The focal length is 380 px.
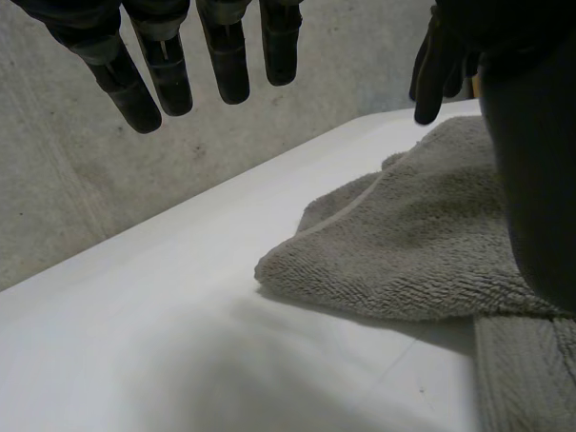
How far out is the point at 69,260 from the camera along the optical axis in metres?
0.560

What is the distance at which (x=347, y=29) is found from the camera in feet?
2.921

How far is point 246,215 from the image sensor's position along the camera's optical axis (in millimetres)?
498

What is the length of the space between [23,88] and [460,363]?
2.027 feet

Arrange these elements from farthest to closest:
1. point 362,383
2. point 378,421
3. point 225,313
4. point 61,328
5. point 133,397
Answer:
point 61,328, point 225,313, point 133,397, point 362,383, point 378,421

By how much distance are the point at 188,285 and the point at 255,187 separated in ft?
0.917

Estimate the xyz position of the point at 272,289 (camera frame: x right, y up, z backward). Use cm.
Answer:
(-1.2, -5.7, -28.5)

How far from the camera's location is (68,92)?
0.554 m

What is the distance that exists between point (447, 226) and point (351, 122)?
2.311 feet

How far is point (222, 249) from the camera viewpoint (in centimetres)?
41.5

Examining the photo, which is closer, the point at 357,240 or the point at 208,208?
the point at 357,240

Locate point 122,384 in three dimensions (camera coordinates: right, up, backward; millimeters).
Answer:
(-113, -115, -251)

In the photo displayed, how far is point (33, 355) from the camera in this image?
0.326 metres

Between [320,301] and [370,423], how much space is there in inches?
3.75

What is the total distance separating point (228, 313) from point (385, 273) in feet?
0.428

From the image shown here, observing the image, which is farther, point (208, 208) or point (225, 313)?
point (208, 208)

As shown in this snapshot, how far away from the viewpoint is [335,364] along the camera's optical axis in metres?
0.205

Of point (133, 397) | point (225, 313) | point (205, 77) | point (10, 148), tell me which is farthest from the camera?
point (205, 77)

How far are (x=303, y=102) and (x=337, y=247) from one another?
0.626 meters

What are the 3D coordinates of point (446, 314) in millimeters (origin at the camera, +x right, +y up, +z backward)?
(85, -53, -197)

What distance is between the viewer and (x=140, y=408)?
8.87 inches

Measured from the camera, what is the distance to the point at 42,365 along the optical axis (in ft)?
1.000

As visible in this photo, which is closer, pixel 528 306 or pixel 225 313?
pixel 528 306
